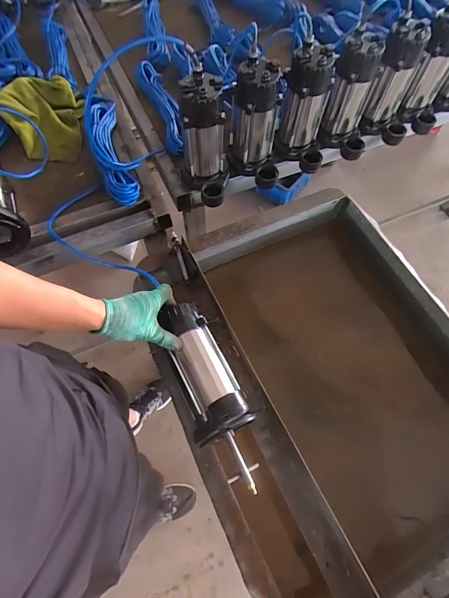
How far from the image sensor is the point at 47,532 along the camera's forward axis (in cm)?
27.6

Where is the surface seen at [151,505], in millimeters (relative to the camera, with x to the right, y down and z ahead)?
(-129, 363, 584)

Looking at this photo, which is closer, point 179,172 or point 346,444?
point 346,444

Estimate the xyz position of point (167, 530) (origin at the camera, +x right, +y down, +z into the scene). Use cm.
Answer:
(-20.9, 85.1, 121.9)

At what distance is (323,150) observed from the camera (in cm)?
91.9

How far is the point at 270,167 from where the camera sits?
0.841 m

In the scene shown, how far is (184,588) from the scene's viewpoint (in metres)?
1.114

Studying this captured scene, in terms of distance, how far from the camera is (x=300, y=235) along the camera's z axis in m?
0.945

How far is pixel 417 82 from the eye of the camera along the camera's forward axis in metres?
0.877

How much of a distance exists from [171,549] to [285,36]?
69.97 inches

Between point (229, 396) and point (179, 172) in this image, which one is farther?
point (179, 172)

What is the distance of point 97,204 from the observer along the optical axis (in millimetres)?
848

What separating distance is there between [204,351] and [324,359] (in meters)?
0.439

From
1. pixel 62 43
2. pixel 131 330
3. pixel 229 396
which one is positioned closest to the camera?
pixel 229 396

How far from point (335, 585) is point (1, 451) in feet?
1.712

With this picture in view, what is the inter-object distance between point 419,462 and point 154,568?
3.260ft

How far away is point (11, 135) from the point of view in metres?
0.913

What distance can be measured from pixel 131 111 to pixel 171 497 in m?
1.301

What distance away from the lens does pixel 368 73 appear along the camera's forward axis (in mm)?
759

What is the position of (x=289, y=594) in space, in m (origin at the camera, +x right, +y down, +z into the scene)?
(0.129, 0.581, 0.652)

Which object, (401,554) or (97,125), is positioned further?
(97,125)

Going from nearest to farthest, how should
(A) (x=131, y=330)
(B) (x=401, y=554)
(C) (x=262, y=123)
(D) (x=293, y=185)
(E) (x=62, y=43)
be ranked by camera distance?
(A) (x=131, y=330) < (B) (x=401, y=554) < (C) (x=262, y=123) < (E) (x=62, y=43) < (D) (x=293, y=185)

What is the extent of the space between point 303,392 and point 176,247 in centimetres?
48.0
